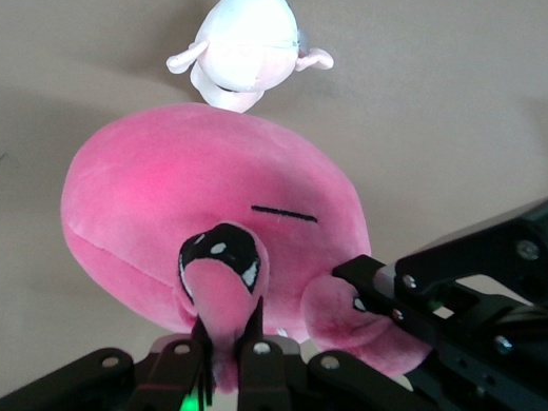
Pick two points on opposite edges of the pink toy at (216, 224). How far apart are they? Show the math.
Physical size ≈ 17.1 cm
Edges: (105, 128), (392, 375)
Apparent size = sqrt((392 - 105)^2 + (375 - 128)^2) = 379 px
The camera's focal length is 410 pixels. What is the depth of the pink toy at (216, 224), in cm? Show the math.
Distance = focal length * physical size / apparent size = 410 * 17.1 / 379 = 18.5 cm
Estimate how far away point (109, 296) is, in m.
0.58
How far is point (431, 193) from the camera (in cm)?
66.1
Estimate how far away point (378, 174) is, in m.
0.63
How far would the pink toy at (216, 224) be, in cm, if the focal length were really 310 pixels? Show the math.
Distance = focal length * physical size / apparent size = 310 * 17.1 / 379 = 14.0 cm
